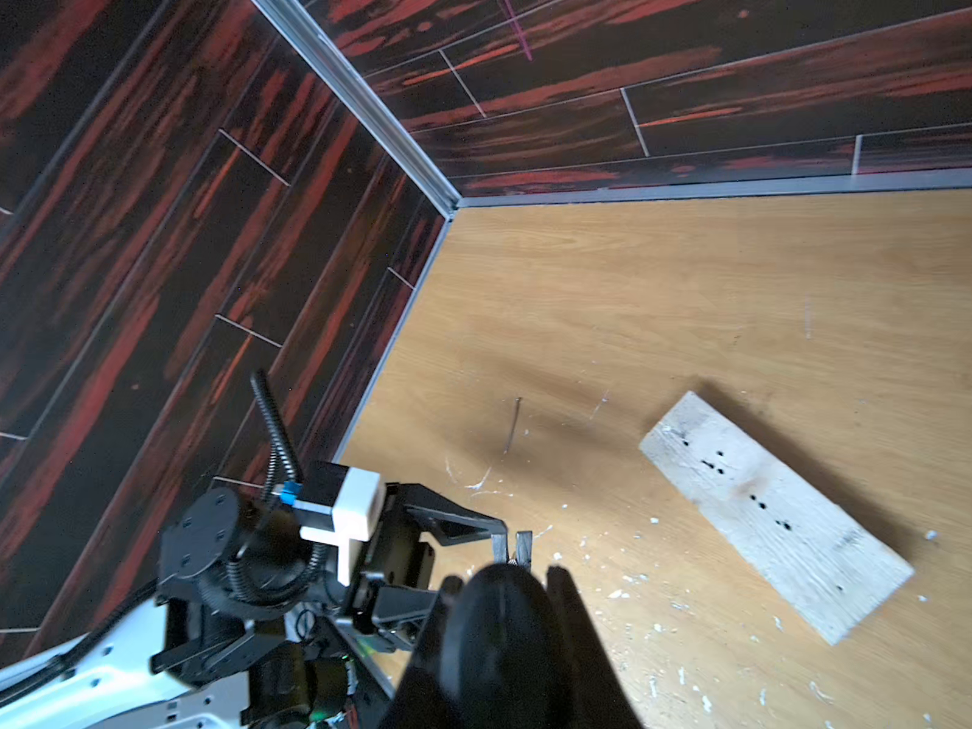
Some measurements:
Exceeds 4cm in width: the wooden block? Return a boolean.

true

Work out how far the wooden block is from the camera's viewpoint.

The wooden block is at a depth of 31.4cm.

